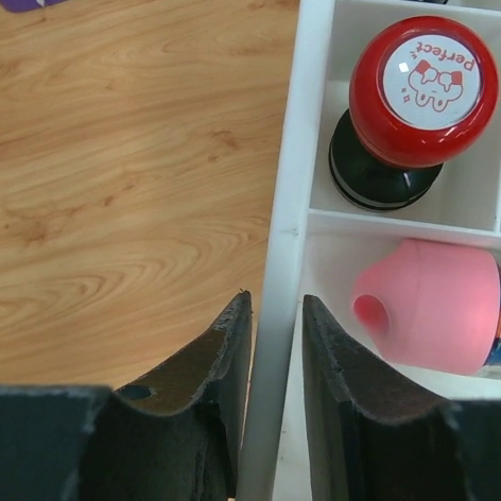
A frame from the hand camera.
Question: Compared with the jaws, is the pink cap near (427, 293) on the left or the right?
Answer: I'd say right.

